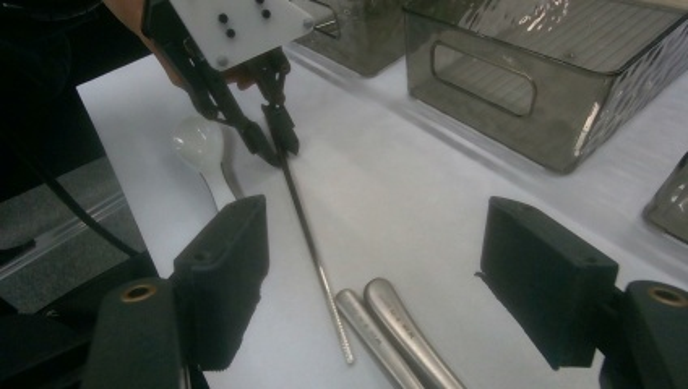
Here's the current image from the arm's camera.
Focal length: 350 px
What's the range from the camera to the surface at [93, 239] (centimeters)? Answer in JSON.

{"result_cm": 111.9}

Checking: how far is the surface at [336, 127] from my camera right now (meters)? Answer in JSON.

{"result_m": 0.306}

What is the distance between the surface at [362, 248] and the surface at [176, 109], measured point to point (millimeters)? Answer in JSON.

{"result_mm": 264}

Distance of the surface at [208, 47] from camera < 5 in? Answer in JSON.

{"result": false}

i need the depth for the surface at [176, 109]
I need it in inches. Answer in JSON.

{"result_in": 14.4}

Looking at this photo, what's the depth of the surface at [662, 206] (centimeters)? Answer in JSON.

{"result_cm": 19.1}

